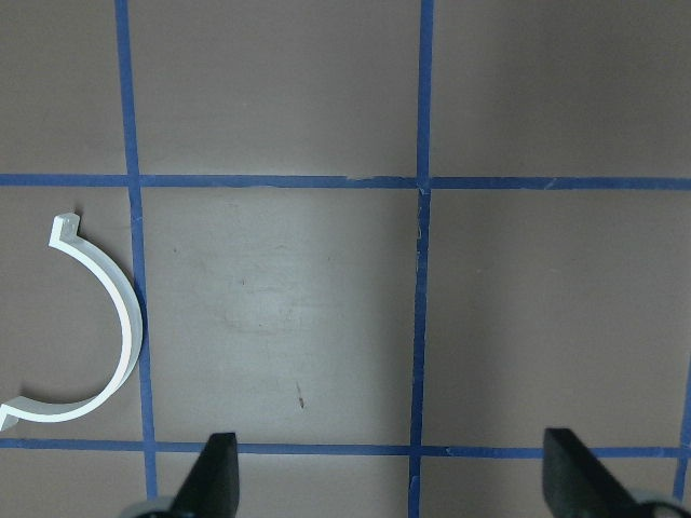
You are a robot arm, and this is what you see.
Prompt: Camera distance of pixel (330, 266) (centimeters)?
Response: about 42.4 cm

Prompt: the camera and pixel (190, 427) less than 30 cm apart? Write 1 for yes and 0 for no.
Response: 0

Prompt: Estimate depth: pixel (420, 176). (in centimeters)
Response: about 41.0 cm

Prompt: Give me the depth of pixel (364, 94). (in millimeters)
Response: about 399 mm

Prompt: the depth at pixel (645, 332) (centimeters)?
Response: about 43.0 cm

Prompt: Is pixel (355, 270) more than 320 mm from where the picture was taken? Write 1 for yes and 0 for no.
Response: 1

